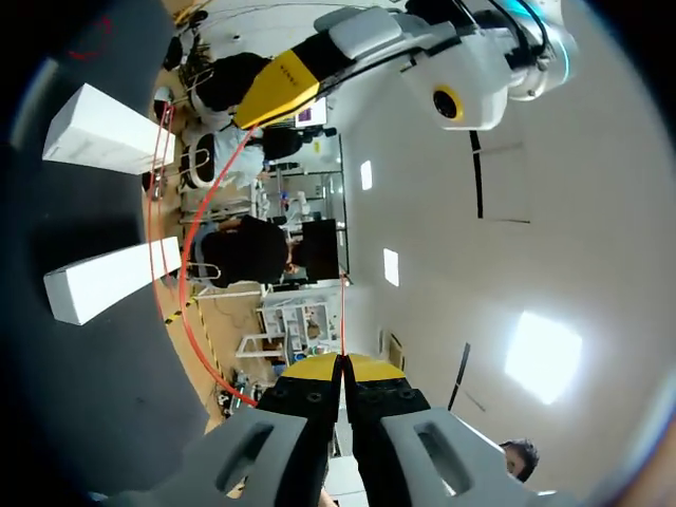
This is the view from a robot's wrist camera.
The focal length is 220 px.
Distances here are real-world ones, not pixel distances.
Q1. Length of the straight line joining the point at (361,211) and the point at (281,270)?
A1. 410 cm

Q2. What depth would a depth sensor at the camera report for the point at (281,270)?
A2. 151 cm

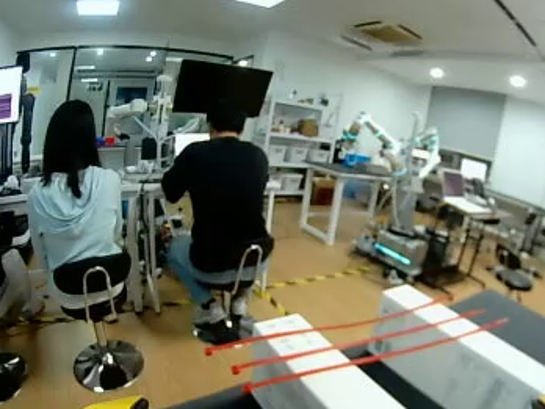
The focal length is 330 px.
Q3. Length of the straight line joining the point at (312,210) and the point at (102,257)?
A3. 367 cm

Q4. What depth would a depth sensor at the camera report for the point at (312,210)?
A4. 452 cm

